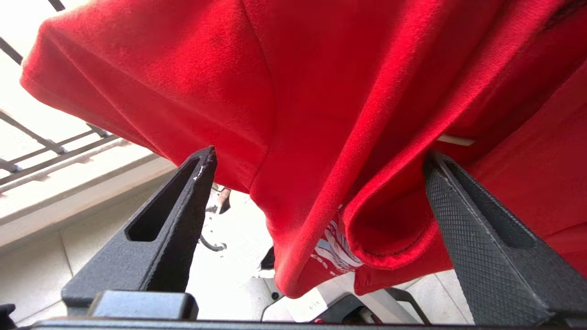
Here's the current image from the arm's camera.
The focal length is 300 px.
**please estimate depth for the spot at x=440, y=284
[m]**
1.2 meters

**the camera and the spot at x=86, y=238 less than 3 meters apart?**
yes

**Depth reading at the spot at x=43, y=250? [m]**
1.2 meters

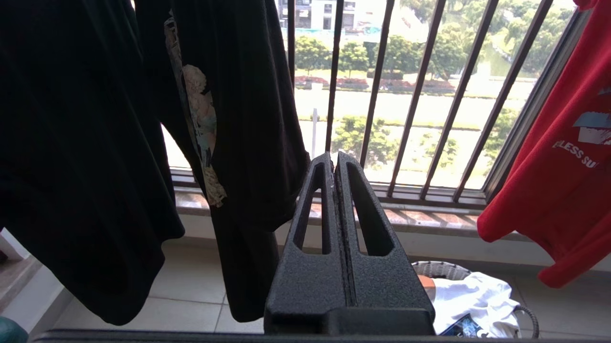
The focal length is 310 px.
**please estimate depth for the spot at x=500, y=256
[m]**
1.4 meters

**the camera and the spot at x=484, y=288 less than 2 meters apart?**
yes

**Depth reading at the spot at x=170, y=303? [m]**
1.3 meters

